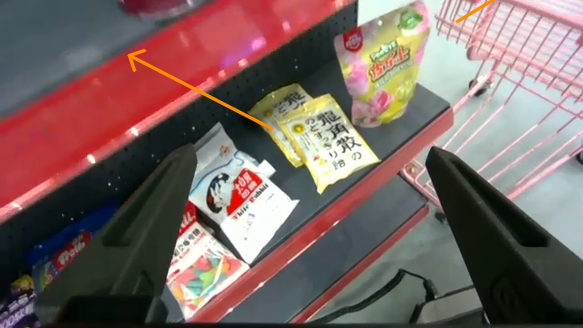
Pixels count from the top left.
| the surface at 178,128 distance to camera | 59.7 cm. |
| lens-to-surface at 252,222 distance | 52.4 cm. |
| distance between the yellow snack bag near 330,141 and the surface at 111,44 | 45.5 cm. |
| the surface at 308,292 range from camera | 84.8 cm. |
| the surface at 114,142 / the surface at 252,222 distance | 37.1 cm. |
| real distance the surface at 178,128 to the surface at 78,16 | 42.8 cm. |
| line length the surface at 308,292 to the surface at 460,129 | 81.3 cm. |
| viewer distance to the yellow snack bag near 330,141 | 58.1 cm. |
